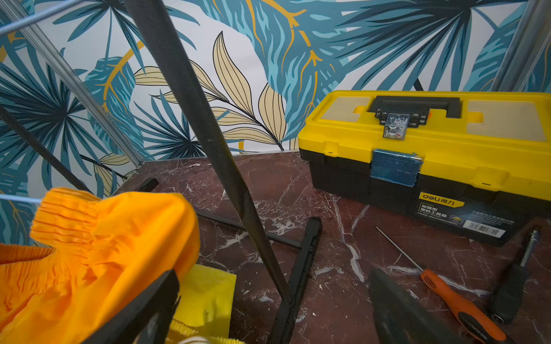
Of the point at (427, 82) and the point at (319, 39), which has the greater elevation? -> The point at (319, 39).
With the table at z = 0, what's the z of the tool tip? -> 273 millimeters.
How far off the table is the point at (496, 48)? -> 182 millimeters.
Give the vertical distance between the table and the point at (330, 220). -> 0 millimeters.
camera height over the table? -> 370 millimeters.
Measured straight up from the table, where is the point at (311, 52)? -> 247 millimeters.
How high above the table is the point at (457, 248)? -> 0 millimeters.
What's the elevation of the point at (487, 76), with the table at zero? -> 129 millimeters.
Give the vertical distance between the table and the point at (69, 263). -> 233 millimeters.
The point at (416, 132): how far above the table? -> 182 millimeters.
